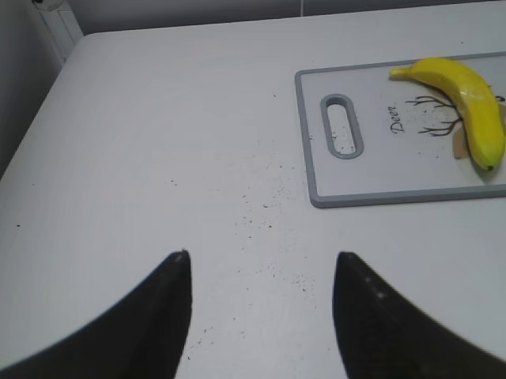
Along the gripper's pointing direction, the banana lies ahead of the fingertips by 34.6 cm.
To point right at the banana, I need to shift 23.5 cm to the right and 1.1 cm up.
